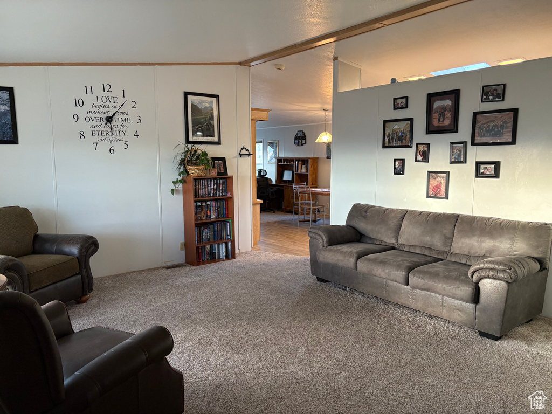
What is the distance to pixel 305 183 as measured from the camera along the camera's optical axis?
996 centimetres

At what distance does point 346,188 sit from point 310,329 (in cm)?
243

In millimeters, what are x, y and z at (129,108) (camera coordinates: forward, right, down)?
(4652, -1784, -1201)

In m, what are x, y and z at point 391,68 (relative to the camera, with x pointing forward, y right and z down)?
(5.55, 1.67, -2.01)

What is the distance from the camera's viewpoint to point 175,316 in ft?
11.2

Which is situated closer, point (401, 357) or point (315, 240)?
point (401, 357)

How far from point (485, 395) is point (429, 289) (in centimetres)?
107

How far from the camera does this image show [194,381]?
7.89 feet

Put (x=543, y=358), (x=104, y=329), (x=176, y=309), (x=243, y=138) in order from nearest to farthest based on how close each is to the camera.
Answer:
(x=104, y=329)
(x=543, y=358)
(x=176, y=309)
(x=243, y=138)

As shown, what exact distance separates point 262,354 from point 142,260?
2.73 m

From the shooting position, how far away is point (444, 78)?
13.1ft

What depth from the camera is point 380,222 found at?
434cm

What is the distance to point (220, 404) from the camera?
2.19 metres

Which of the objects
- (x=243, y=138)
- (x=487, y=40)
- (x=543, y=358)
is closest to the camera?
(x=543, y=358)

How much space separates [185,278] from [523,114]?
12.6 feet

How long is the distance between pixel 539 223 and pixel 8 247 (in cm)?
481

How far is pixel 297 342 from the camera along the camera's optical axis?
2908 millimetres

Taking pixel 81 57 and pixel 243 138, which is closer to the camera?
pixel 81 57

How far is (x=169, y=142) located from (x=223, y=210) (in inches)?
45.4

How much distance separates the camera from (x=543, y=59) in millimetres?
3332

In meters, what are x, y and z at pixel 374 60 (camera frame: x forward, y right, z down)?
(5.14, 1.33, -1.97)

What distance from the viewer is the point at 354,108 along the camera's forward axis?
491 centimetres

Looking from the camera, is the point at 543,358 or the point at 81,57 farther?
the point at 81,57
